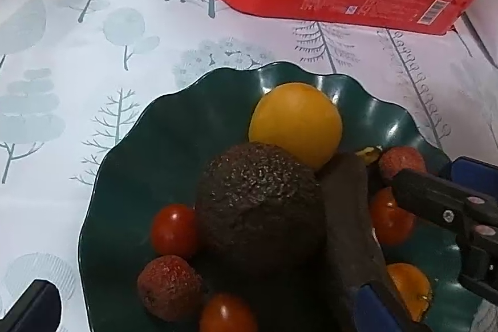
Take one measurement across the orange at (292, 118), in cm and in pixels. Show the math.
True size: about 5.1 cm
Endpoints: (257, 103), (341, 139)
Apparent size = sqrt((341 - 257)^2 + (139 - 103)^2) = 91 px
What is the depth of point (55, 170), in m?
0.21
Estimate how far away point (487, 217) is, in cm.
8.7
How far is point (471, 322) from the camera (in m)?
0.16
